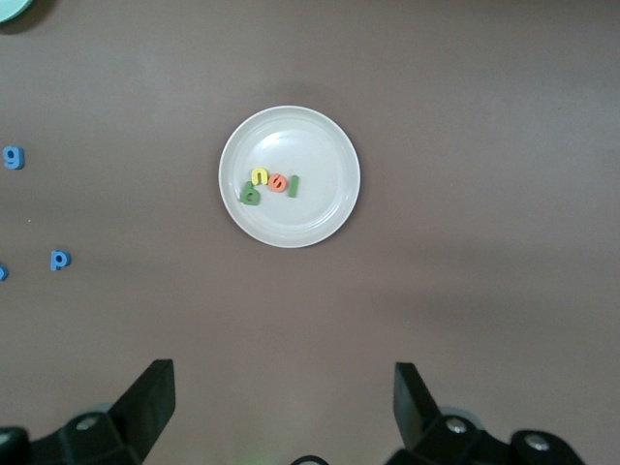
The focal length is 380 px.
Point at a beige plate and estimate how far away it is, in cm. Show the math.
Pixel: (329, 145)
Endpoints: (218, 176), (360, 176)
Size in the image = 360 - 218 = 142 px
Real size: about 20.0 cm
Distance = focal length * real size / size in the image = 380 * 20.0 / 142 = 53.5 cm
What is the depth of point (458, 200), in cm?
54.8
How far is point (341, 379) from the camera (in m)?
0.61
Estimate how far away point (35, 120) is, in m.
0.55
